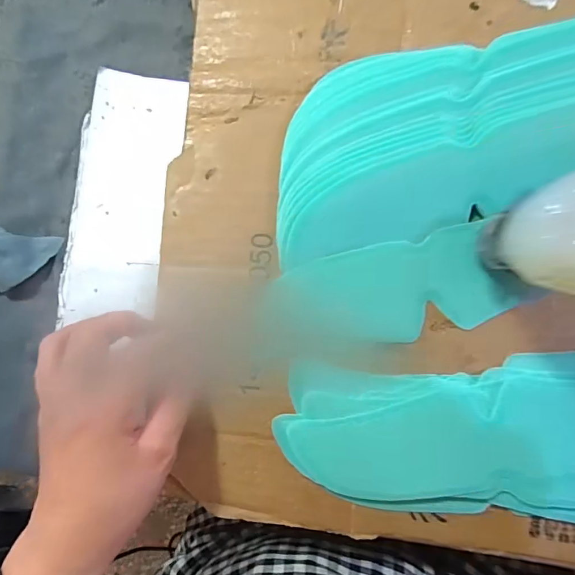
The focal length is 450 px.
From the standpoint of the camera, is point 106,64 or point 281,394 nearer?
point 281,394

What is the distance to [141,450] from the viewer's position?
22.4 cm

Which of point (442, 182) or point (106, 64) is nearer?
point (442, 182)

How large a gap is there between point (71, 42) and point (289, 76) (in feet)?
0.562

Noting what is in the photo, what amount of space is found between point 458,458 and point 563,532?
0.250 ft

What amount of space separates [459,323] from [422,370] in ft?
0.124

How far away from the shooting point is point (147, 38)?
13.37 inches

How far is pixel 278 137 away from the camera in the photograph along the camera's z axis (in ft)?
1.039

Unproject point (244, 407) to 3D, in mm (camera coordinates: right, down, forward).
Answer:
(-31, 82, 293)

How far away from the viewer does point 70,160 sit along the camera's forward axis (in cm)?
32.4

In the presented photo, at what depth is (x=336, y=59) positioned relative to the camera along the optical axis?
1.074 feet

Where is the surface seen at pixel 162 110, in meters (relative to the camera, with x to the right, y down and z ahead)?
(-0.096, -0.130, 0.334)

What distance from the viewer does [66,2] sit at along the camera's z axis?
0.340m

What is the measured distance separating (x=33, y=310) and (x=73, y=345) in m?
0.097

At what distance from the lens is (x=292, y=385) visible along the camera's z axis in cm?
29.6

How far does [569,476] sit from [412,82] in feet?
0.835

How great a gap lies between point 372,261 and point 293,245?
0.052 m

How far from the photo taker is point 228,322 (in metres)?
0.297

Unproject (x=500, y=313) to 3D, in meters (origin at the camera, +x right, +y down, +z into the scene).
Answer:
(0.129, 0.019, 0.303)

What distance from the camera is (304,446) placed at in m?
0.285
